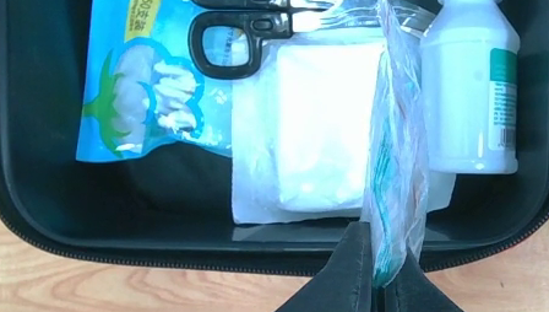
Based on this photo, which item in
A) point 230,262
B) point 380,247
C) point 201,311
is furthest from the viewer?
point 201,311

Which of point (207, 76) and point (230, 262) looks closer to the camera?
point (230, 262)

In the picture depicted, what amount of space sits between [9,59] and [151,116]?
0.060 m

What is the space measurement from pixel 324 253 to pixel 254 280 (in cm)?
9.8

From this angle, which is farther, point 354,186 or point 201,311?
point 201,311

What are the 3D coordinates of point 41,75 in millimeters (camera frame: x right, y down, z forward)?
(-95, -33, 246)

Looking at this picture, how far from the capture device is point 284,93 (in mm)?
250

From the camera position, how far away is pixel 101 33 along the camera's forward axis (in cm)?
27.1

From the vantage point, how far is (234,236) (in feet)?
0.740

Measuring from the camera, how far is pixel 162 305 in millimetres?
302

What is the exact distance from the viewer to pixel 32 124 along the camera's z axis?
239 millimetres

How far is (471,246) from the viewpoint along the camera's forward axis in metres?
0.192

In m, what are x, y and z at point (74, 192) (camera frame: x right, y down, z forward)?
(-0.088, 0.017, 0.258)

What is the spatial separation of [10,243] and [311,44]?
20.1 cm

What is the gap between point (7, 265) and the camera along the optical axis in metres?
0.320

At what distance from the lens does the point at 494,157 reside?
0.741 ft

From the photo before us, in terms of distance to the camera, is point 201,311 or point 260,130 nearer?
point 260,130

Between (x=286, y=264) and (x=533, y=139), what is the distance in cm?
11.3

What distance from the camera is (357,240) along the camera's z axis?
0.386 ft

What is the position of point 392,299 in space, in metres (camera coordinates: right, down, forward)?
(0.021, 0.026, 0.093)

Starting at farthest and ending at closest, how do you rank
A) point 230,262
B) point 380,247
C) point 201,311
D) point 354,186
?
point 201,311
point 354,186
point 230,262
point 380,247

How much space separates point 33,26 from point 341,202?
14.7 centimetres

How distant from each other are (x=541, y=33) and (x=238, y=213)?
155mm
